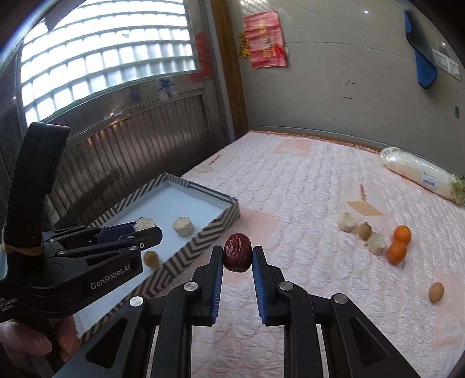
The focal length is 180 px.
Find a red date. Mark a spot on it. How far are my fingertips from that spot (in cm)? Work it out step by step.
Where the fingertips would meet: at (234, 255), depth ≈ 12.9 cm
Red date: at (237, 252), depth ≈ 11.4 cm
Forward = object depth - fingertip depth = 11.4 - 12.9 = -1.5 cm
Right of the fingertips ≈ 0.1 cm
Down from the fingertips ≈ -0.6 cm
Distance = √(forward² + right² + down²) = √((-1.5)² + 0.1² + (-0.6)²) = 1.6 cm
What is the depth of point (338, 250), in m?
0.213
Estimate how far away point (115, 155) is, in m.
0.403
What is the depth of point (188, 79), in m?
0.513
